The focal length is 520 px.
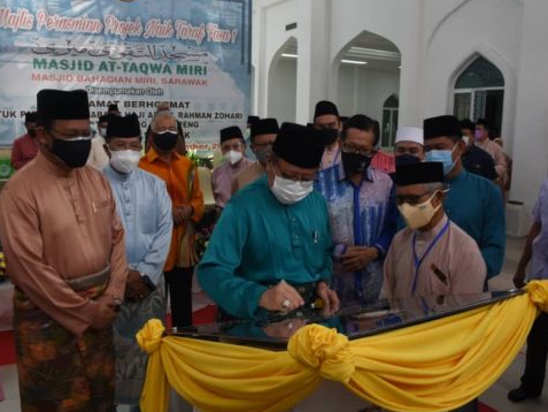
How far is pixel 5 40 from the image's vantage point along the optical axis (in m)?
6.76

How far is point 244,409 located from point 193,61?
23.7 ft

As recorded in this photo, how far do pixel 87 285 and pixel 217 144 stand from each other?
6.37 meters

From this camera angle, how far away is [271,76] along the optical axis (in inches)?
643

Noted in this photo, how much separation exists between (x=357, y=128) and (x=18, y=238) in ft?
5.50

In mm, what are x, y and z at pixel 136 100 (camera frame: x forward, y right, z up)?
(7692, -2065, 1574)

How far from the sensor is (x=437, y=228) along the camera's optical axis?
213 centimetres

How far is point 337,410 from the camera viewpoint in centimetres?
134

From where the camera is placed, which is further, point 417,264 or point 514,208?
point 514,208

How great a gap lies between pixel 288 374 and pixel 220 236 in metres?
0.75

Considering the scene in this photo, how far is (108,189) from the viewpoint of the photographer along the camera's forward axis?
2.18m

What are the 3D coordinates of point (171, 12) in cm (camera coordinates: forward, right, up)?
(760, -151, 287)

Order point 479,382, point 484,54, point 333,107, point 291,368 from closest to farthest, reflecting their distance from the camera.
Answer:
point 291,368 → point 479,382 → point 333,107 → point 484,54

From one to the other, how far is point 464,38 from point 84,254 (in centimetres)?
835

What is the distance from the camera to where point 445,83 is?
30.2 ft

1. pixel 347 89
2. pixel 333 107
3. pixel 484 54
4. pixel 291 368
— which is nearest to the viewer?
pixel 291 368

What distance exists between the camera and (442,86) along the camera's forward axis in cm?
927

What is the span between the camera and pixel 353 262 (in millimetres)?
2507

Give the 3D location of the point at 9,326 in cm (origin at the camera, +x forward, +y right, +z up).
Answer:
(401, -207, -94)

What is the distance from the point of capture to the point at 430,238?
2.14 meters

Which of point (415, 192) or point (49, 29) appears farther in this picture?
point (49, 29)

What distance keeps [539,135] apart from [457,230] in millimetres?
6226

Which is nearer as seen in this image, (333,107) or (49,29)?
(333,107)
